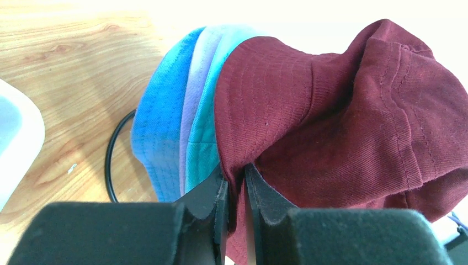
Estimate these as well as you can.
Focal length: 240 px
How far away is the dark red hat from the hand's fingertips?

6.8 cm.

